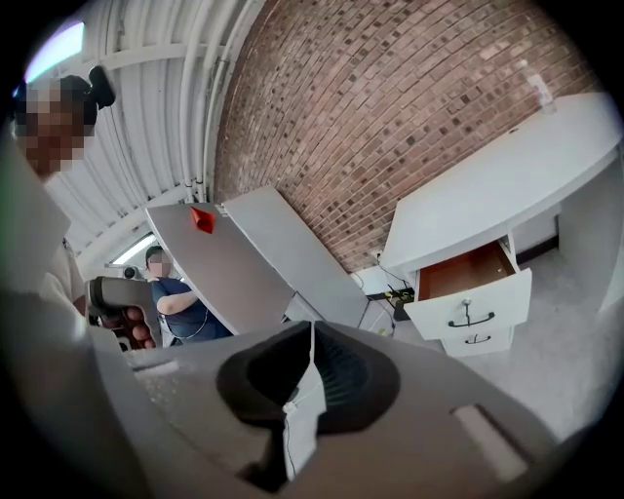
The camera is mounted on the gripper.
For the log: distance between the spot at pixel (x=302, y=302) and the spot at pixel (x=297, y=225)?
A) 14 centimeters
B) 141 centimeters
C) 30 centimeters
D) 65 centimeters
D
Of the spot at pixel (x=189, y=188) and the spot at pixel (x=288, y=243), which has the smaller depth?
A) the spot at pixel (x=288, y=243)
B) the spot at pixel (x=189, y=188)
A
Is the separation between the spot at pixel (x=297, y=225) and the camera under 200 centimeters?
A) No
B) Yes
B
